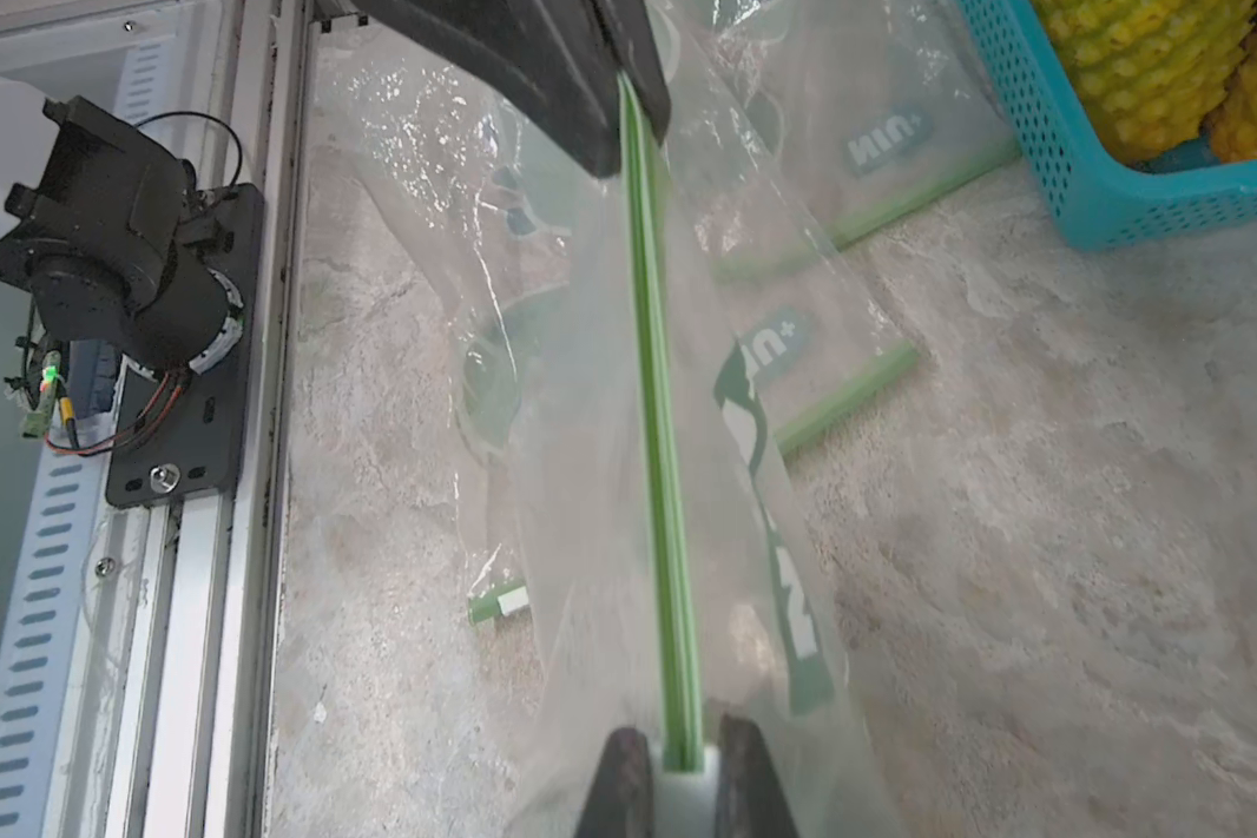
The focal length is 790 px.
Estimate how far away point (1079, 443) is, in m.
0.42
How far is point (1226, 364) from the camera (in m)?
0.44
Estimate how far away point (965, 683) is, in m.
0.38
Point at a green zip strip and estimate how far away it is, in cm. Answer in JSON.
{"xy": [644, 173], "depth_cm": 12.6}
